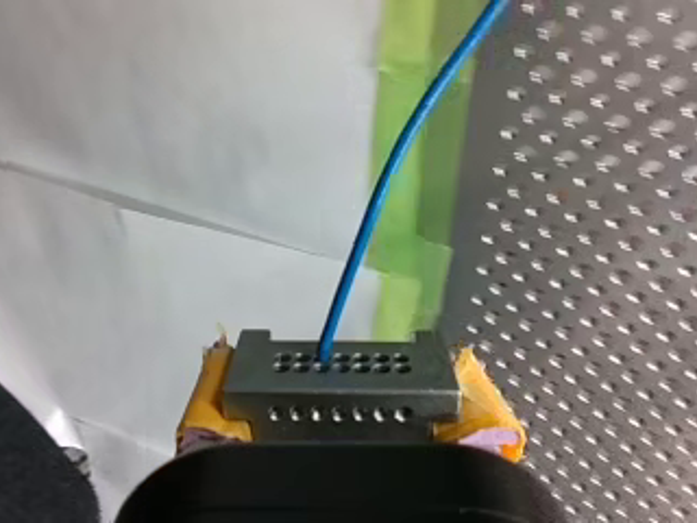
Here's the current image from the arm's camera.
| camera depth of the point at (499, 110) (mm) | 340 |
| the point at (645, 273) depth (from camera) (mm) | 350 |
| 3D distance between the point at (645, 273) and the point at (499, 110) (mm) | 116 |
